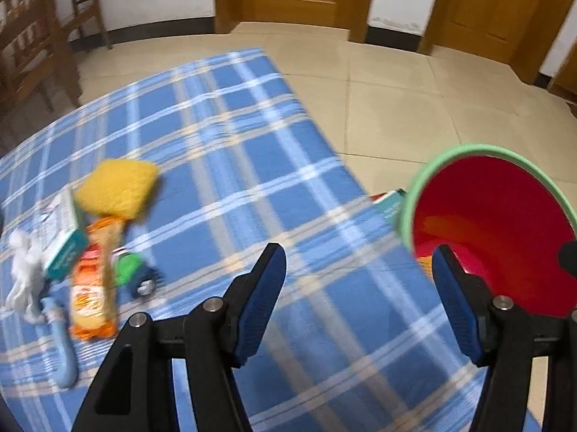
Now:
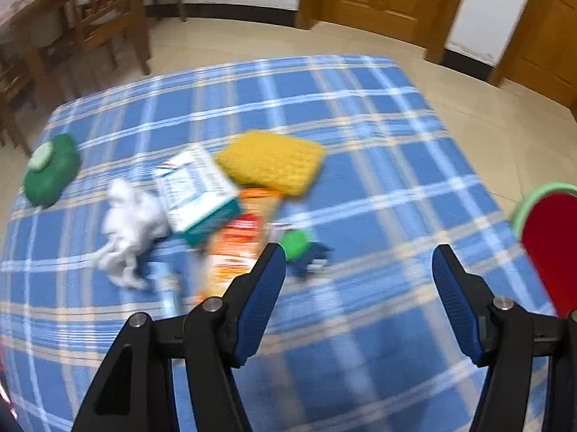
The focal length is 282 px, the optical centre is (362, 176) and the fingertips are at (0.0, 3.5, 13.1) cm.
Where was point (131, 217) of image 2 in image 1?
[23, 262]
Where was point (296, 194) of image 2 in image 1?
[132, 217]
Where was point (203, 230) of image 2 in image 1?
[61, 265]
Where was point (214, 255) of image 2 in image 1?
[75, 286]
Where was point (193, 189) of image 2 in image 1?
[55, 229]
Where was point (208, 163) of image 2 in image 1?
[67, 202]
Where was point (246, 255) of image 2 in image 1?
[92, 283]
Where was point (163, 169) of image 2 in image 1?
[45, 214]
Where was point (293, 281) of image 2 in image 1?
[136, 304]
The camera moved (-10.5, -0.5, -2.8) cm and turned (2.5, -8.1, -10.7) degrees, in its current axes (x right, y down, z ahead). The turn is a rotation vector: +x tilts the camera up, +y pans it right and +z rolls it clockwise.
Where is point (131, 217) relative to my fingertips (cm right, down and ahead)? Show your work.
Match in image 1: (23, 262)
Lens distortion: too large to triangulate
Estimated depth ≈ 14.4 cm
Right of the camera ≈ -15.9 cm
Down from the camera ≈ 2.9 cm
From the fingertips = (right, down, depth) - fingertips = (-15.9, 2.9, 14.4) - (0.0, 3.5, 13.1) = (-15.9, -0.6, 1.3) cm
Would closing now pinch that exact spot? no
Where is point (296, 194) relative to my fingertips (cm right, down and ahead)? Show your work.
Match in image 1: (132, 217)
Lens distortion: too large to triangulate
Estimated depth ≈ 21.1 cm
Right of the camera = (x - centre x) * depth / focal length = (296 - 362) * 21.1 / 282 = -4.9 cm
Down from the camera = (y - centre y) * depth / focal length = (194 - 176) * 21.1 / 282 = 1.3 cm
From the fingertips = (right, down, depth) - fingertips = (-4.9, 1.3, 21.1) - (0.0, 3.5, 13.1) = (-4.9, -2.2, 8.0) cm
Would closing now pinch that exact spot? no
